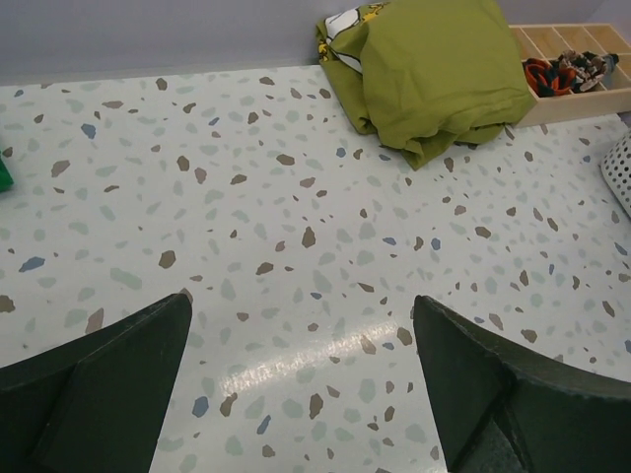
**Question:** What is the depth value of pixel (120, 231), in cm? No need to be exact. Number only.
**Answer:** 36

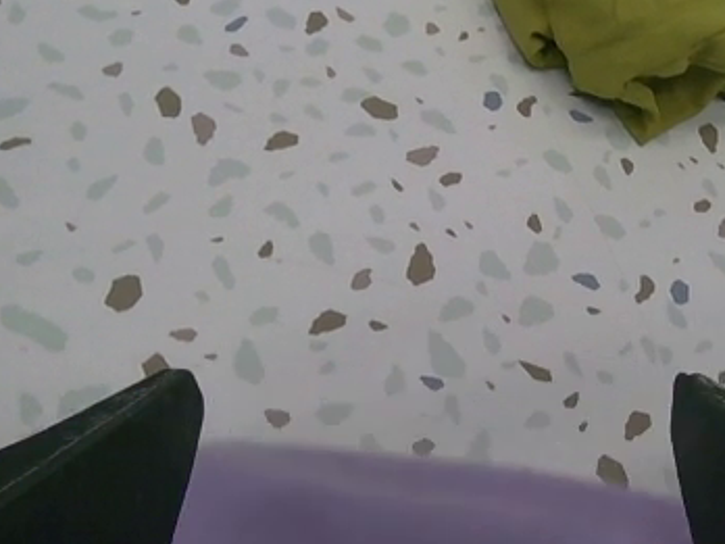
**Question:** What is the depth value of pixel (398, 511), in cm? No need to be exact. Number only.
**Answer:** 33

